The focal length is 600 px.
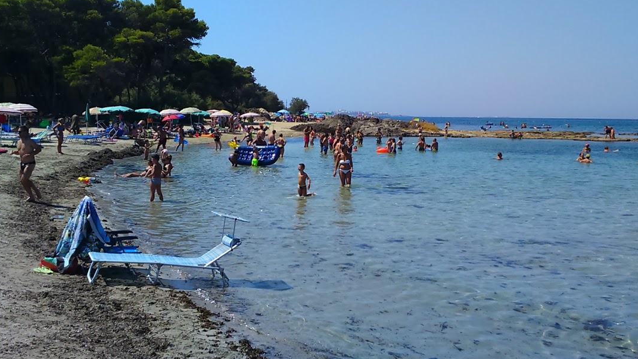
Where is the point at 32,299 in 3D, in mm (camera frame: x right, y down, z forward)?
(-3002, 1253, 6424)

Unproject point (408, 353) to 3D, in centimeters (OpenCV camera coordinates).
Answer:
(88, 172, 596)

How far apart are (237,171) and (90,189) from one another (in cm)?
764

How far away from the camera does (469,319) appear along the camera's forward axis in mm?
7007

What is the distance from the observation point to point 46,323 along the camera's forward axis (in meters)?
5.76

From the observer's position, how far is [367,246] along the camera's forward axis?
10729mm

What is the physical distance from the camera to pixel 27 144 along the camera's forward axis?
11963mm

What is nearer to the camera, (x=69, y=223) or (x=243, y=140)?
(x=69, y=223)

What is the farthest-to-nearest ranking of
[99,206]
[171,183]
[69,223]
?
1. [171,183]
2. [99,206]
3. [69,223]

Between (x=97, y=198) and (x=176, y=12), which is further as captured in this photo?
(x=176, y=12)

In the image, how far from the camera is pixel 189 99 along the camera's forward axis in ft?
170

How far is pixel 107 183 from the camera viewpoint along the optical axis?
18169 millimetres

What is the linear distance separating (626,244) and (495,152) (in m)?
32.0

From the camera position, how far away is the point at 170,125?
1637 inches

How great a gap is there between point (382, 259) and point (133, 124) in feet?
109

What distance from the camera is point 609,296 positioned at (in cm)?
811

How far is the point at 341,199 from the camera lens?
55.5 feet

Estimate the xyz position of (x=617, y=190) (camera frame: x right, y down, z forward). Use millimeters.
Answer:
(10584, 400, 21088)

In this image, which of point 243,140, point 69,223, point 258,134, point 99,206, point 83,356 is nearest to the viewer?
point 83,356

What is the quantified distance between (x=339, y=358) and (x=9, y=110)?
2405 centimetres

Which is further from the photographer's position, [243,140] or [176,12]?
[176,12]

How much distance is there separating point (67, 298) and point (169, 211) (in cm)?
734

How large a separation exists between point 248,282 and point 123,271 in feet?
5.41
